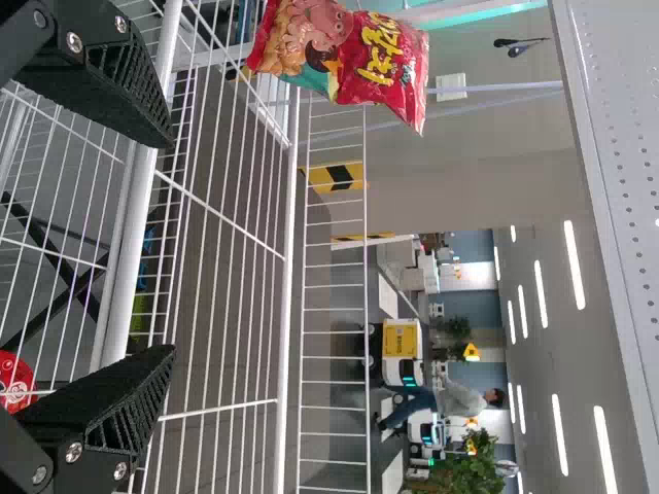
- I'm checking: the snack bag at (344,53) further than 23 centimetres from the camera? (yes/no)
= Yes
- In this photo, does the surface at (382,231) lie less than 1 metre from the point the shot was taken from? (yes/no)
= No
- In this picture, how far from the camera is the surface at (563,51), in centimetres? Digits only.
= 48.1
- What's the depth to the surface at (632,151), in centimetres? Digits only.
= 42.8
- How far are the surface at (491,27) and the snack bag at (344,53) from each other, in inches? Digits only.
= 61.3
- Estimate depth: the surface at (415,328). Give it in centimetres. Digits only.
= 463.3
